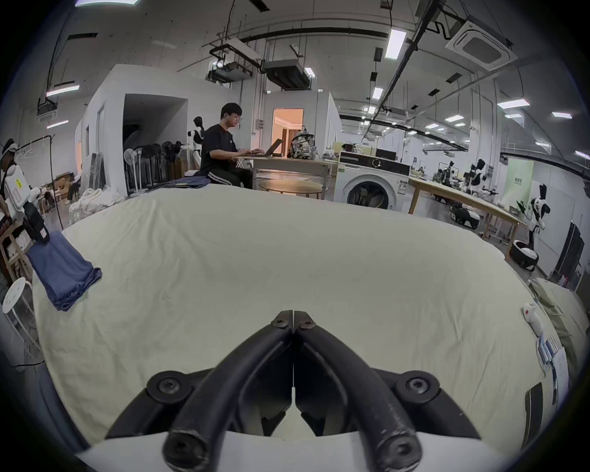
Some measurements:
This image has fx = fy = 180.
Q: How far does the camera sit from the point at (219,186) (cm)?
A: 103.7 cm
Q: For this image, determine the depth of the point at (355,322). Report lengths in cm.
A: 27.5 cm
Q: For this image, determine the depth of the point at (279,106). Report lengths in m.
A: 5.416 m
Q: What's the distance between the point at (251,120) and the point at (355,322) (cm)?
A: 653.5 cm
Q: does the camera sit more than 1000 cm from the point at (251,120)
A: no
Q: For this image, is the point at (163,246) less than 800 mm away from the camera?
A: yes
